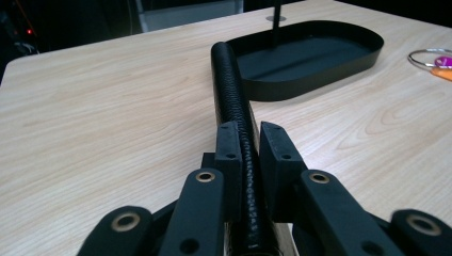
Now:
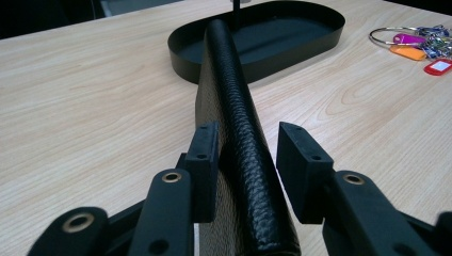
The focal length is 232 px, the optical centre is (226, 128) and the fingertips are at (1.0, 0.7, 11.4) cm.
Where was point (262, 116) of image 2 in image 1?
[302, 131]
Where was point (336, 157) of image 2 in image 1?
[377, 176]
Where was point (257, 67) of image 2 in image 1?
[296, 84]
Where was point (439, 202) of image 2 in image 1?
out of view
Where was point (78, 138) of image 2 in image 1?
[132, 141]
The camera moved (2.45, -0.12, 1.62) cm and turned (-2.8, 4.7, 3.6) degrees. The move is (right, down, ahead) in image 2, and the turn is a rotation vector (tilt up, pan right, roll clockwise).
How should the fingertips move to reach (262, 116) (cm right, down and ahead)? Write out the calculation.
Match in image 1: (302, 131)
Lens distortion: small
With the camera's turn undone = (302, 131) rotated by (2.8, -4.7, -3.6) degrees = (281, 116)
Parallax in x = 281 - 262 = 19 px
Pixels from centre = 281 - 226 = 55 px
Depth = (focal length × move right - pixels from centre × move ahead) / parallax = (232 × 2.45 - 55 × 1.62) / 19 = (568.4 - 89.1) / 19 = 479.3 / 19 = 25.2 cm
Right of the camera = (x - centre x) × depth / focal length = (262 - 226) × 25.2 / 232 = 3.9 cm
Down from the camera = (y - centre y) × depth / focal length = (116 - 128) × 25.2 / 232 = -1.3 cm
From the fingertips = (right, down, depth) - fingertips = (3.9, -1.3, 25.2) - (1.0, 0.7, 11.4) = (2.9, -2.0, 13.8) cm
Between the fingers? no
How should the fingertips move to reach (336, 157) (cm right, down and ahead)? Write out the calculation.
Match in image 1: (377, 176)
Lens distortion: small, but the shift is too small to rely on once the turn is undone
Depth by eye ≈ 20.8 cm
Right of the camera = (x - centre x) × depth / focal length = (336 - 226) × 20.8 / 232 = 9.9 cm
Down from the camera = (y - centre y) × depth / focal length = (157 - 128) × 20.8 / 232 = 2.6 cm
From the fingertips = (right, down, depth) - fingertips = (9.9, 2.6, 20.8) - (1.0, 0.7, 11.4) = (8.9, 1.9, 9.4) cm
Between the fingers? no
